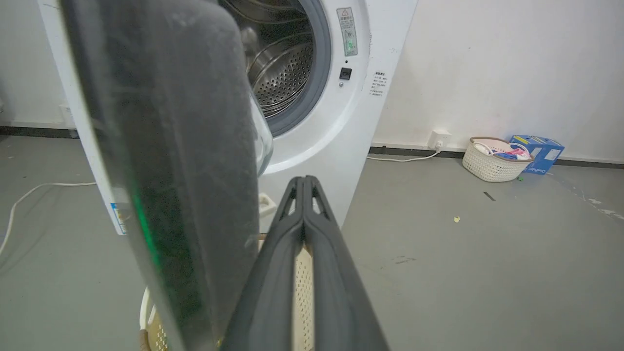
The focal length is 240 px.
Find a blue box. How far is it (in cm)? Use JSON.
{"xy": [538, 150], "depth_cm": 128.0}
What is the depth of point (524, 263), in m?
0.773
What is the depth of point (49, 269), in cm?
53.3
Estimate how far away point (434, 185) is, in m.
1.111
